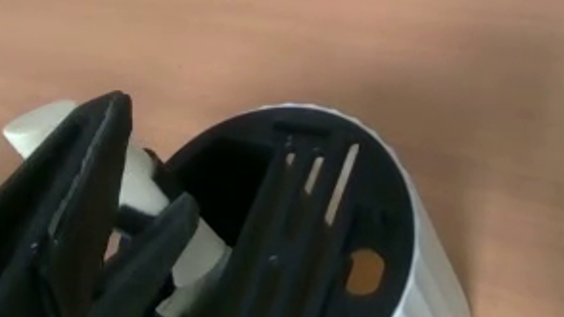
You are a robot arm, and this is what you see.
Between the spot at (484, 64) and the spot at (27, 196), what's closest to the camera? The spot at (27, 196)
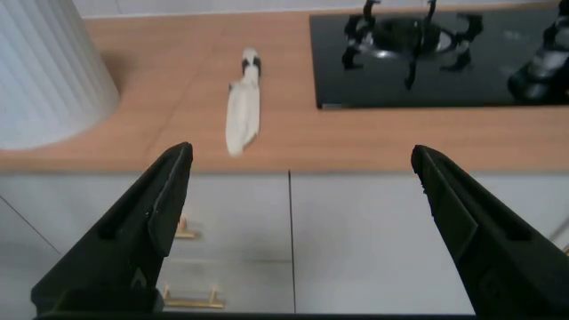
Between the spot at (92, 252) and the spot at (323, 204), what's closest to the camera? The spot at (92, 252)
